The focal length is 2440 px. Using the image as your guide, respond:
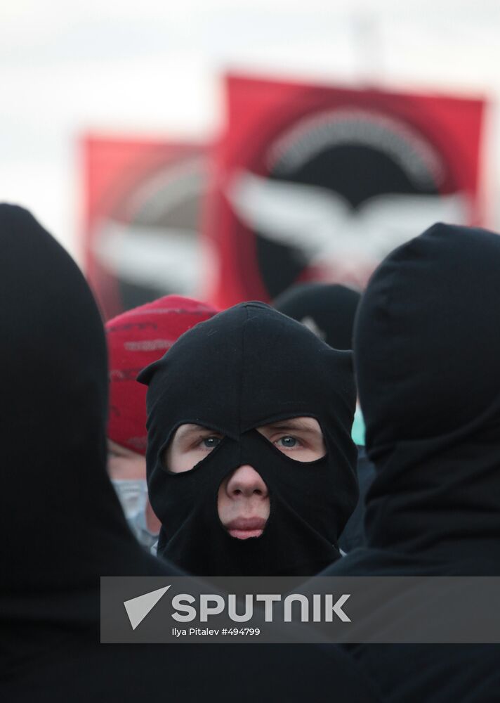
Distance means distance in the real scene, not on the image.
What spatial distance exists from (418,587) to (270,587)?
6.11 feet

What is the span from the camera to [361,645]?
153 inches

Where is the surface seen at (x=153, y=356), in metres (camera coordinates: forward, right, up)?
(7.56, -0.30, -0.02)

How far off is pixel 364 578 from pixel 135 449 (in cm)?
371

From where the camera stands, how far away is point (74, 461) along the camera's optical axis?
3.57m

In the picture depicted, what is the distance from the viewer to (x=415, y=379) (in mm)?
3979

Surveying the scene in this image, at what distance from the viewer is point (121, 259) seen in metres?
24.9

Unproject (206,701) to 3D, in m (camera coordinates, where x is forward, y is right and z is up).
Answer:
(3.48, -0.06, -0.50)

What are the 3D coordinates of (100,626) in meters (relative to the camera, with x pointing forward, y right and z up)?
(3.55, -0.22, -0.40)

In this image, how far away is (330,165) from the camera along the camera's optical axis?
19.0 metres

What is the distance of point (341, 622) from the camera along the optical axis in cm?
412

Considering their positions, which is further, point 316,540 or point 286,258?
point 286,258

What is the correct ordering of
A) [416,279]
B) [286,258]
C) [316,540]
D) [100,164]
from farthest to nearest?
[100,164], [286,258], [316,540], [416,279]

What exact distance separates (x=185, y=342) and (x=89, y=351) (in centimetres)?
251

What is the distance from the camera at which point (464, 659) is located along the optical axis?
12.1 ft

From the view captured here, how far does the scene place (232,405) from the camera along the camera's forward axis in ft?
19.0

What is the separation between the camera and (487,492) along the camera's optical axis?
386 centimetres

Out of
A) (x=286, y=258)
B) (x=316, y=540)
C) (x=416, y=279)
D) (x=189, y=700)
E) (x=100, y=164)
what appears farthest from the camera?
(x=100, y=164)

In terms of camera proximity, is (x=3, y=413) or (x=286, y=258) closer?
(x=3, y=413)

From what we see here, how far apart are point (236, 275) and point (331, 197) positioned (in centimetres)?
139

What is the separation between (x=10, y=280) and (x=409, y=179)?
1530 cm

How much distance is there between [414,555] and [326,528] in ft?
6.45

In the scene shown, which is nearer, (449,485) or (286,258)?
(449,485)
